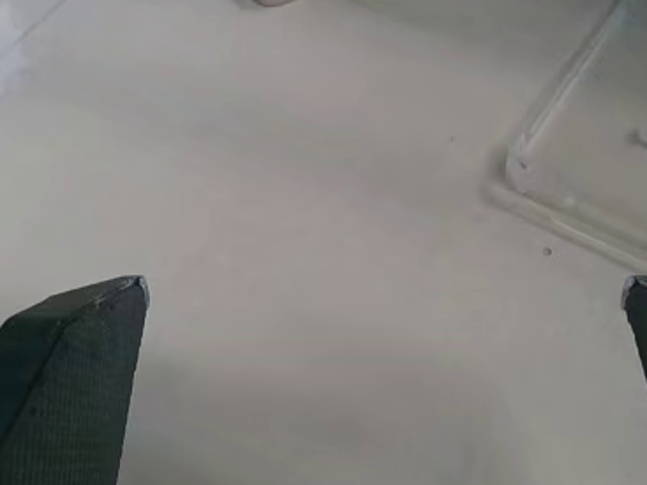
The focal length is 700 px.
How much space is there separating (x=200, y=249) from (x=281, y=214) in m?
0.03

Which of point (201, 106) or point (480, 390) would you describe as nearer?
point (480, 390)

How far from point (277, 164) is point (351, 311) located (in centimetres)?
5.7

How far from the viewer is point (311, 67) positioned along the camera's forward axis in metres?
0.24

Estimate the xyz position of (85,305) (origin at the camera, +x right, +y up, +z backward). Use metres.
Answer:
(-0.028, -0.008, -0.082)

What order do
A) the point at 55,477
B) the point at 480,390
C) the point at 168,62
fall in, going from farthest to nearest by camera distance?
the point at 168,62 > the point at 480,390 > the point at 55,477

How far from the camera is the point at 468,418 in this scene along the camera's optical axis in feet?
0.53

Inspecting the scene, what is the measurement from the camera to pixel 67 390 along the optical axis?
0.239 feet

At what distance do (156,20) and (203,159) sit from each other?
74 millimetres

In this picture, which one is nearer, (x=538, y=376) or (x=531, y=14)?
(x=538, y=376)

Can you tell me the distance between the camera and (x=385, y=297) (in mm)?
183

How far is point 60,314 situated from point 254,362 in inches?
3.80

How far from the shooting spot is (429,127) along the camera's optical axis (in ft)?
0.72

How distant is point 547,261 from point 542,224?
12 millimetres

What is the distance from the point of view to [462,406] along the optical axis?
0.533 ft

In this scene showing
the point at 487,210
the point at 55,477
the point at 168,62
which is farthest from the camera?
the point at 168,62

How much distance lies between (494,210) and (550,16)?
91 mm

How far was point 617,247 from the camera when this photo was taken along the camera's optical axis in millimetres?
188

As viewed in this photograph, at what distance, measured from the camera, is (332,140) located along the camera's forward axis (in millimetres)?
218

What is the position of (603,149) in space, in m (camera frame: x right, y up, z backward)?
(0.084, 0.028, -0.210)

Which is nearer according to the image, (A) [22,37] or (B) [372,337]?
(B) [372,337]

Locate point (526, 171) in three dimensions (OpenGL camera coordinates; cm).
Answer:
(6.0, 2.1, -20.6)

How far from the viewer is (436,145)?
214mm
